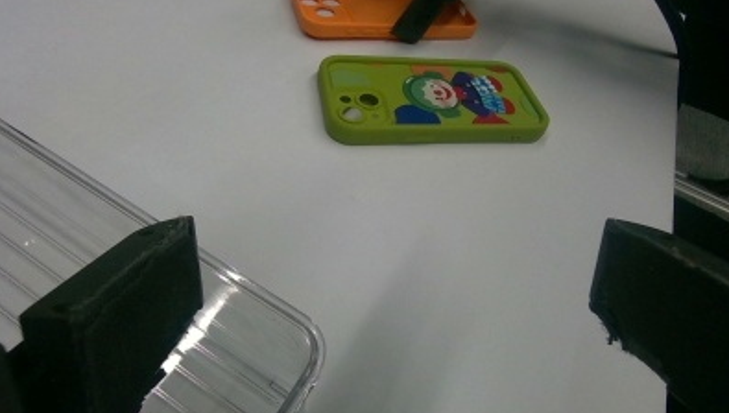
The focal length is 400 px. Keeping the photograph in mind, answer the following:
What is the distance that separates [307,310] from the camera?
0.580ft

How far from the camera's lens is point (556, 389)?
174 mm

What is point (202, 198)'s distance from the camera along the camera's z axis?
0.202 m

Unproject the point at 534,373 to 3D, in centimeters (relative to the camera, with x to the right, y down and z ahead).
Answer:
(7.5, 7.4, 17.7)

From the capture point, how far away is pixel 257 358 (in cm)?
16.1

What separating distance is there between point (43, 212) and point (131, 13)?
0.181m

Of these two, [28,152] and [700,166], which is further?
[700,166]

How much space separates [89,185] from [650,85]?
42.2 cm

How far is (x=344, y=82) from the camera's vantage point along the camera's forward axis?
10.23 inches

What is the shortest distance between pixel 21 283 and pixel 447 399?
183 mm

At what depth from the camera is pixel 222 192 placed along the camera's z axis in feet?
0.677

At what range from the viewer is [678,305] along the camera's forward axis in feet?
0.228

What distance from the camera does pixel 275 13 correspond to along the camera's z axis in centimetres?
31.8

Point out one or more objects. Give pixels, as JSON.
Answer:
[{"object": "clear plastic tray", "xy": [61, 224]}]

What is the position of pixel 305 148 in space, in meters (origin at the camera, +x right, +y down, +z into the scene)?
(-0.035, -0.034, 0.235)

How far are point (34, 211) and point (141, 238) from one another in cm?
15.8

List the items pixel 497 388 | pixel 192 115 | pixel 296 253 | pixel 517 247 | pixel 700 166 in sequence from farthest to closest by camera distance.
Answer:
pixel 700 166 > pixel 192 115 > pixel 517 247 > pixel 296 253 > pixel 497 388
